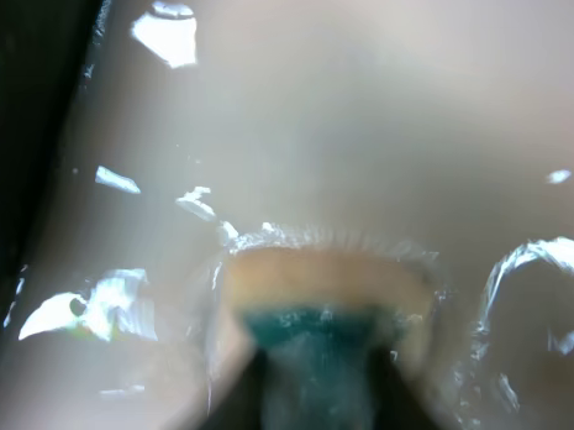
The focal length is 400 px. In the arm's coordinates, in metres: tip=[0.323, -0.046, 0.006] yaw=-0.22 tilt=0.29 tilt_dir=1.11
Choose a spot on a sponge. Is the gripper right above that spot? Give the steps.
Sponge: at (321, 325)
Spot straight below the gripper: (319, 350)
Offset right in the picture ≈ 0.000 m
Offset up in the picture ≈ 0.005 m
Picture right, in the arm's axes = (cos(yaw), sin(yaw)) = (cos(-0.22), sin(-0.22)) = (0.976, -0.218)
Picture up, in the arm's axes = (-sin(yaw), cos(yaw)) = (0.218, 0.976)
Move = offset right × picture right + offset up × picture up = 0.000 × (0.976, -0.218) + 0.005 × (0.218, 0.976) = (0.001, 0.005) m
Target = tip + move = (0.323, -0.046) + (0.001, 0.005) = (0.324, -0.041) m
Length of the move = √(0.001² + 0.005²) = 0.005 m
Lined up (within 0.02 m)? 0.005 < 0.02, so yes
